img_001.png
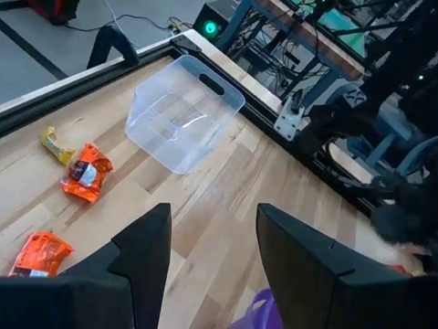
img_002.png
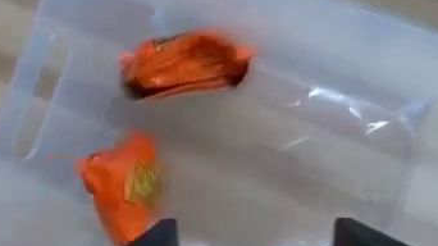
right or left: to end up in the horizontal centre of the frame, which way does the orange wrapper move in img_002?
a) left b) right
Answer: b
